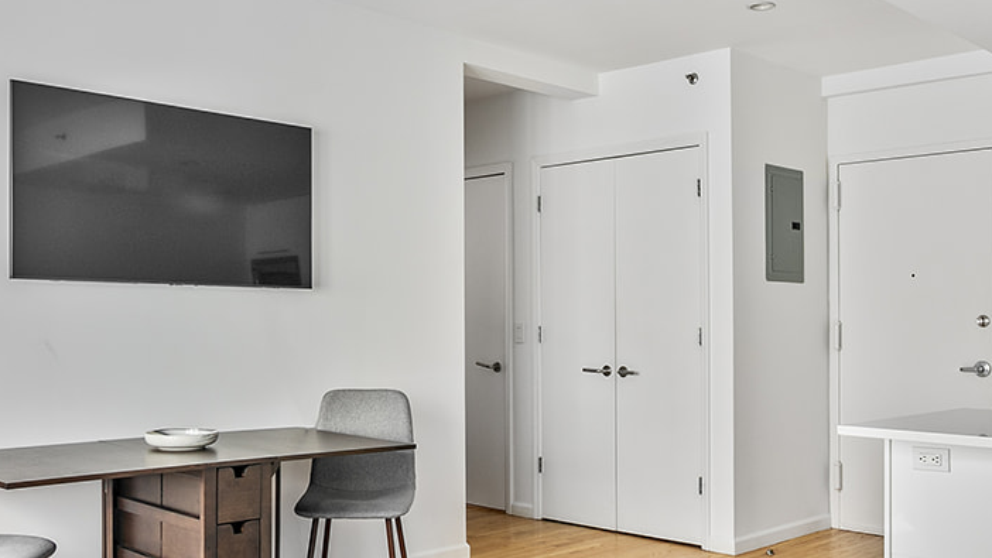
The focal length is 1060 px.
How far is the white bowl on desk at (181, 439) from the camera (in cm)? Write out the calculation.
Opposite edges: (143, 438), (217, 438)
Physical size ≈ 24.8 cm
Size in pixels = 217 - 143 = 74 px
Depth = focal length * physical size / size in pixels = 1060 * 24.8 / 74 = 355.2 cm
